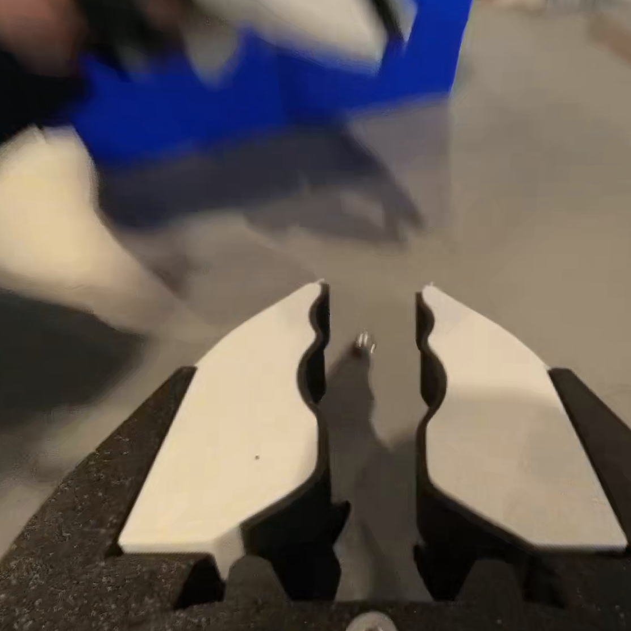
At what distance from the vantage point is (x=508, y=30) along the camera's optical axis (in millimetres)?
427

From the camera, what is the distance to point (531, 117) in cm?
32.3

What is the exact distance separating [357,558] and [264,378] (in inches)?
3.79

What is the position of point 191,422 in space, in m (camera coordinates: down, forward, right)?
(0.019, 0.083, -0.021)

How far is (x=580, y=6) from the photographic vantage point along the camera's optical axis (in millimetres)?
452

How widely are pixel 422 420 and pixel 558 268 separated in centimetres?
11.6

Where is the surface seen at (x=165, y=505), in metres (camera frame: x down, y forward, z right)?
(0.028, 0.069, -0.021)

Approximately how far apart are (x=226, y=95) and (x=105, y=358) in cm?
19.0

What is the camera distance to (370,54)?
130 mm

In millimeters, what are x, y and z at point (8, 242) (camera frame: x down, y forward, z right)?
(-40, 284, -170)

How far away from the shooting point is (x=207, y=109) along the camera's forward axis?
1.040 feet

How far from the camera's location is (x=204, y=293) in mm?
242

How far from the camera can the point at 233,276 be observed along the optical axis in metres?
0.248

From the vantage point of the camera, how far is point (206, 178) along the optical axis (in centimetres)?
30.8

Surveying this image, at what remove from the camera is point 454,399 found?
0.270 feet
